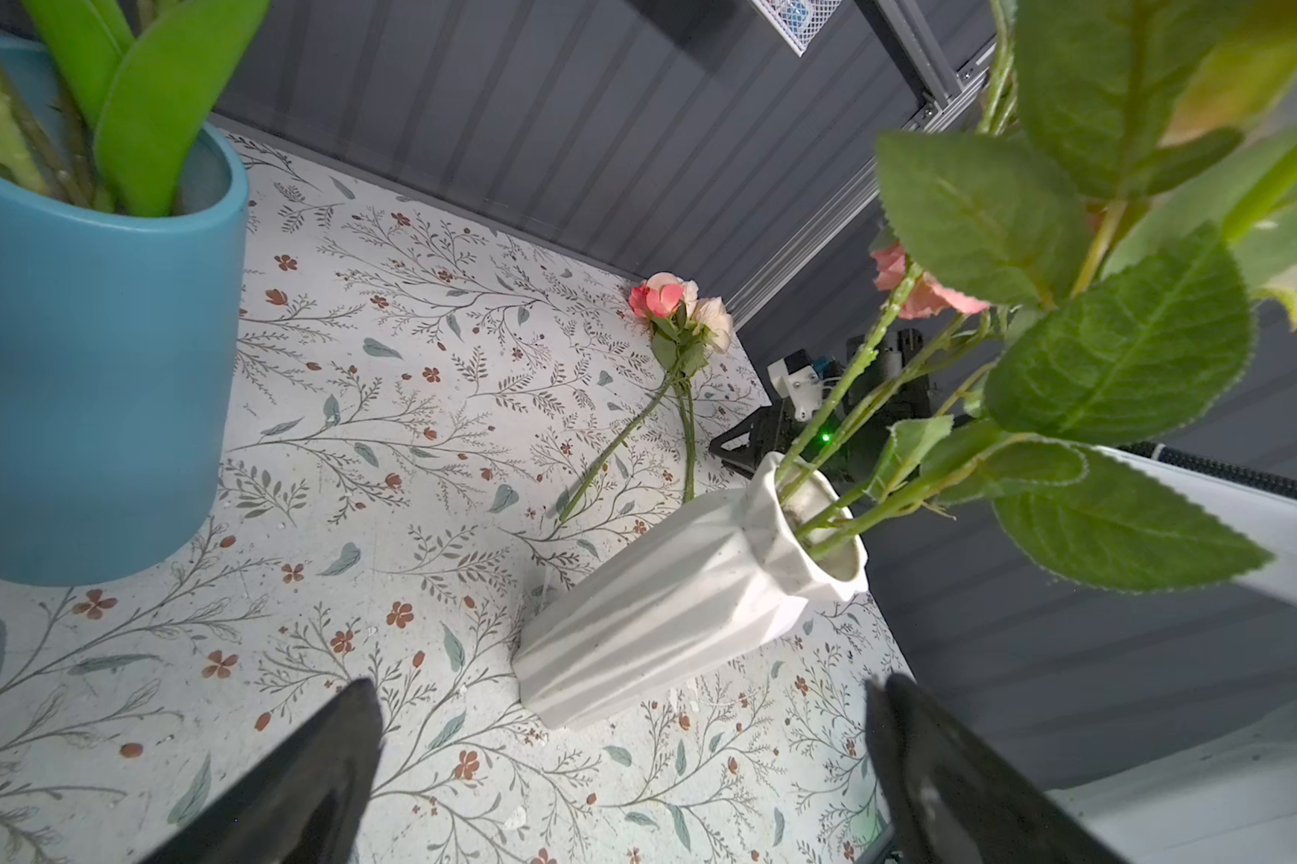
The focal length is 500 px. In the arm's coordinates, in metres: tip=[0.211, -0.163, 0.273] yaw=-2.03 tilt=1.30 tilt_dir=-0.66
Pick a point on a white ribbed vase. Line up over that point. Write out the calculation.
White ribbed vase: at (670, 613)
Where the gripper would land: (309, 859)
Gap right in the picture ≈ 0.105 m
Gap up in the picture ≈ 0.083 m
Picture right, in the arm's axes = (cos(yaw), sin(yaw)) = (cos(-2.03), sin(-2.03)) = (-0.443, -0.896)
Picture up, in the arm's axes = (-sin(yaw), cos(yaw)) = (0.896, -0.443)
Move = gap right × picture right + gap up × picture up = 0.105 × (-0.443, -0.896) + 0.083 × (0.896, -0.443) = (0.028, -0.131) m
New position = tip + move = (0.211, -0.163) + (0.028, -0.131) = (0.239, -0.294) m
Distance to move = √(0.028² + (-0.131)²) = 0.134 m
Lined up before the move (within 0.02 m)? 0.134 ≥ 0.02, so no
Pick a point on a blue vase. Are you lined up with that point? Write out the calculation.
Blue vase: at (66, 358)
Where the gripper would land: (309, 859)
Gap right in the picture ≈ -0.141 m
Gap up in the picture ≈ 0.094 m
Picture right, in the arm's axes = (cos(yaw), sin(yaw)) = (cos(-2.03), sin(-2.03)) = (-0.443, -0.896)
Picture up, in the arm's axes = (-sin(yaw), cos(yaw)) = (0.896, -0.443)
Move = gap right × picture right + gap up × picture up = -0.141 × (-0.443, -0.896) + 0.094 × (0.896, -0.443) = (0.147, 0.085) m
New position = tip + move = (0.211, -0.163) + (0.147, 0.085) = (0.358, -0.078) m
Distance to move = √(0.147² + 0.085²) = 0.170 m
Lined up (within 0.02 m)? 0.170 ≥ 0.02, so no
